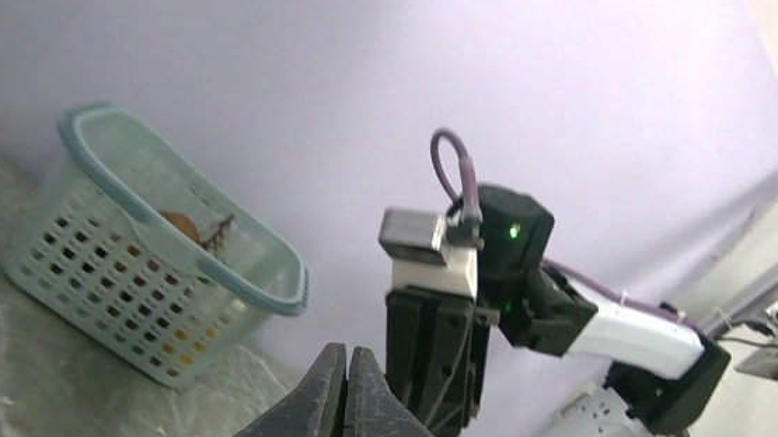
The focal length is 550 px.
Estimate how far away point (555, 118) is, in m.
0.82
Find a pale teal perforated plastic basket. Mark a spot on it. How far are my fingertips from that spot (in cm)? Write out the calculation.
Where the fingertips would meet: pixel (377, 357), depth ≈ 14.9 cm
Pale teal perforated plastic basket: pixel (96, 252), depth ≈ 52.4 cm
Ahead = object depth - fingertip depth = 52.4 - 14.9 = 37.5 cm
Right of the fingertips ≈ -26.7 cm
Down from the fingertips ≈ -5.3 cm
Total distance = √(ahead² + right² + down²) = √(37.5² + (-26.7)² + (-5.3)²) = 46.3 cm
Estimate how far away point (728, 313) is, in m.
0.92
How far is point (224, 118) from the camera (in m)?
0.74
